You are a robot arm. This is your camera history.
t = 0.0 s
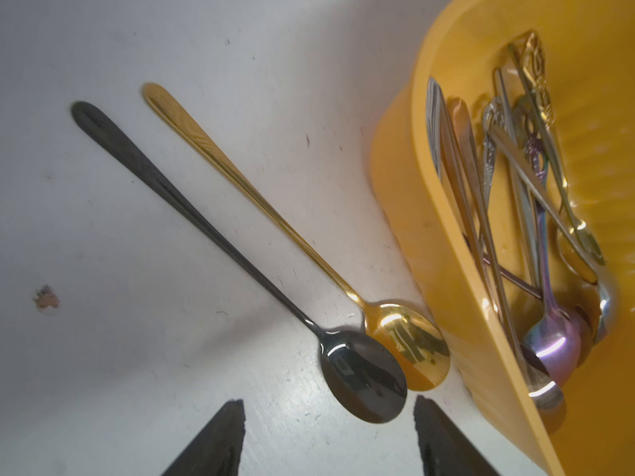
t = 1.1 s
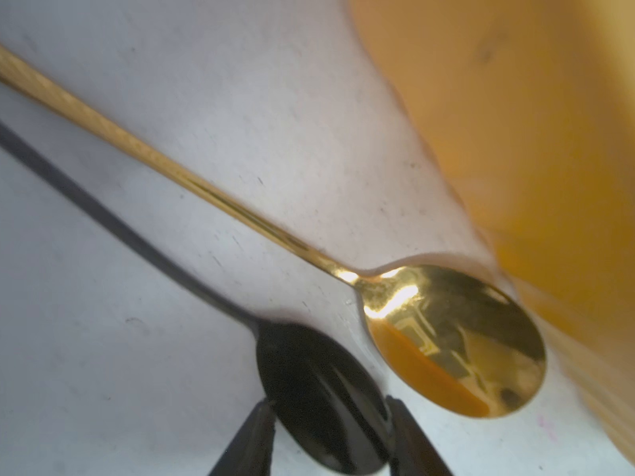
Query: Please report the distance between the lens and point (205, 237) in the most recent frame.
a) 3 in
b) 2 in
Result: a
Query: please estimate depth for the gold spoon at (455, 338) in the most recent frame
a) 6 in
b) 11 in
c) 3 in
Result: c
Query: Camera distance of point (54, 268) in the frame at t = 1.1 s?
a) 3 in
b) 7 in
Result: a
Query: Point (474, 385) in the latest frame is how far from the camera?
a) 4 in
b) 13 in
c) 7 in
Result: a
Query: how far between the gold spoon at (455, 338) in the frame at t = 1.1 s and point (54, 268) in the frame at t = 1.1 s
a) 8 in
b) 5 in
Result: b
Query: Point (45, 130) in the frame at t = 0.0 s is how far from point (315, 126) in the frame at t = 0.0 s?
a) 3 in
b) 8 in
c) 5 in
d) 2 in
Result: c
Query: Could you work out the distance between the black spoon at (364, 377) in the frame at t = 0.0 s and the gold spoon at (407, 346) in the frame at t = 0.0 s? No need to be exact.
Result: 1 in
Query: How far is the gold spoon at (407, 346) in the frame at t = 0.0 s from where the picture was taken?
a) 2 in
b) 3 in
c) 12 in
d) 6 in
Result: d
